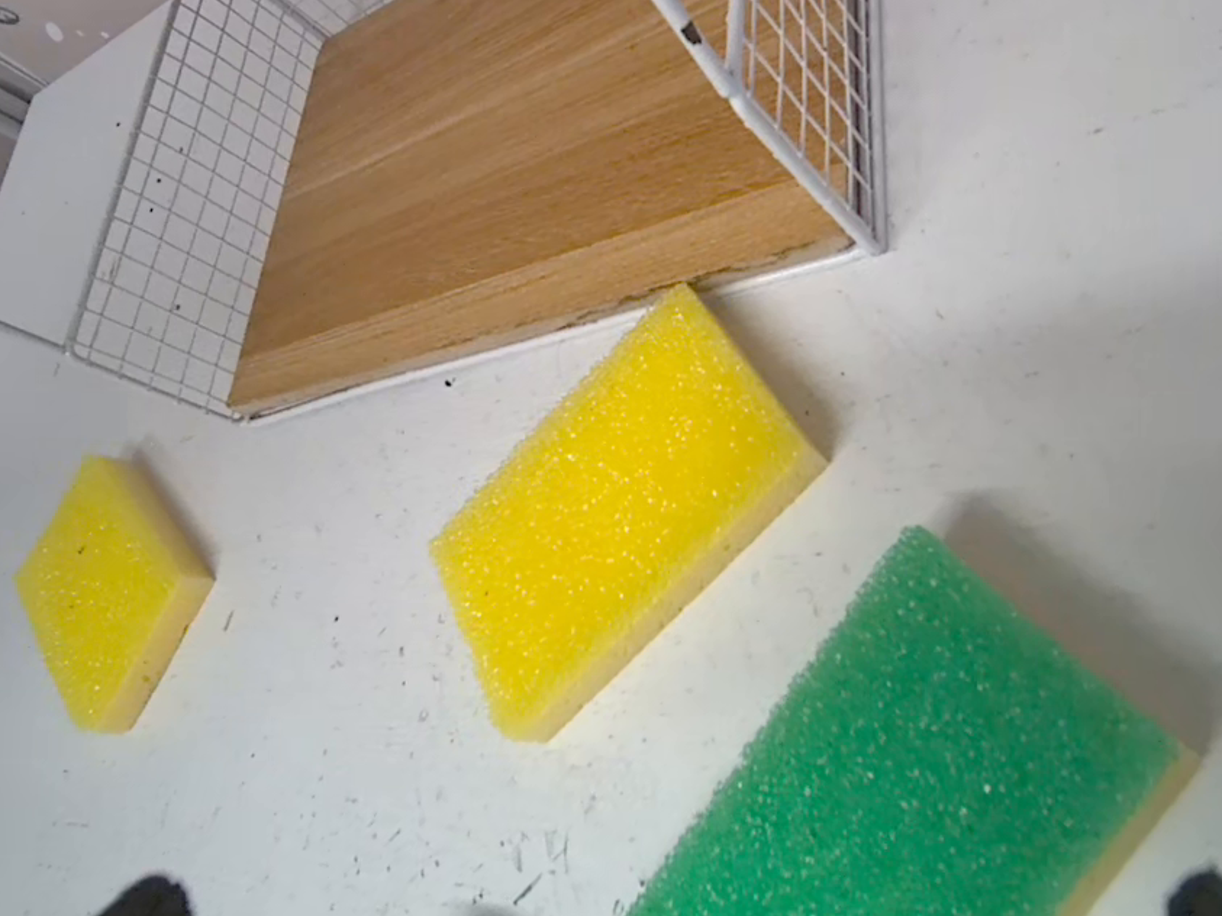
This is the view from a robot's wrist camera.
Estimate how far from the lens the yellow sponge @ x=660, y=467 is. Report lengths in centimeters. About 27.1 cm from the camera.
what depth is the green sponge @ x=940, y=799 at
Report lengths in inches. 7.8 in, roughly.
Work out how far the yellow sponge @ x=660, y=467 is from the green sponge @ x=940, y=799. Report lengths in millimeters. 108 mm or so.
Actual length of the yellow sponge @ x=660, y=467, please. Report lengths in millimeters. Somewhere around 113 mm.
